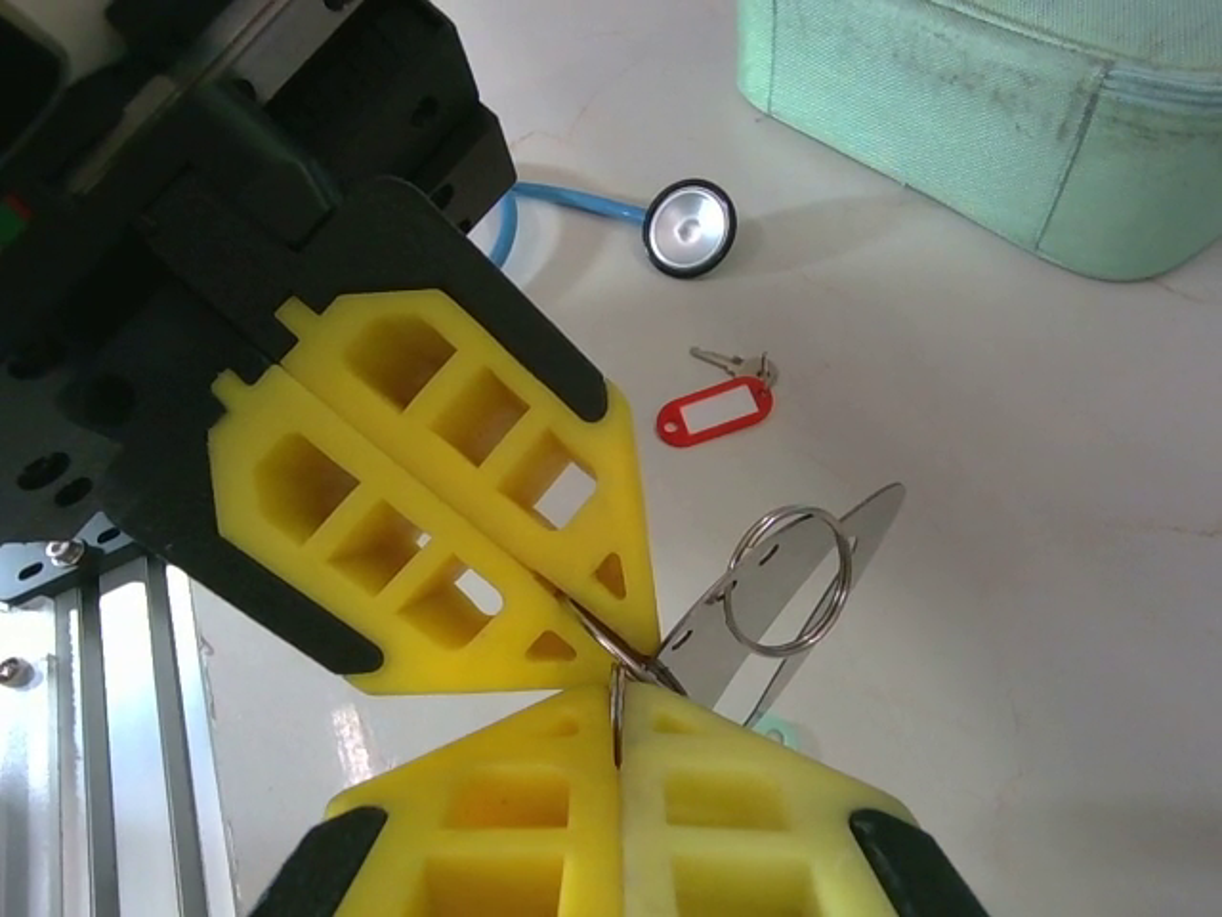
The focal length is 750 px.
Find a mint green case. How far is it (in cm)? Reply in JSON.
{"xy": [1058, 119], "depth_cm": 27.7}
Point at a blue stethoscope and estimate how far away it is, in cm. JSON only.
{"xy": [690, 224], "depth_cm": 35.0}
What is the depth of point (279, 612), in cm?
9.0
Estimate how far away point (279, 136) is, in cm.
8.6
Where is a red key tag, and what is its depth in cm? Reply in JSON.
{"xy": [715, 411], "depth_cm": 30.9}
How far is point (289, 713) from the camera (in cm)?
27.5
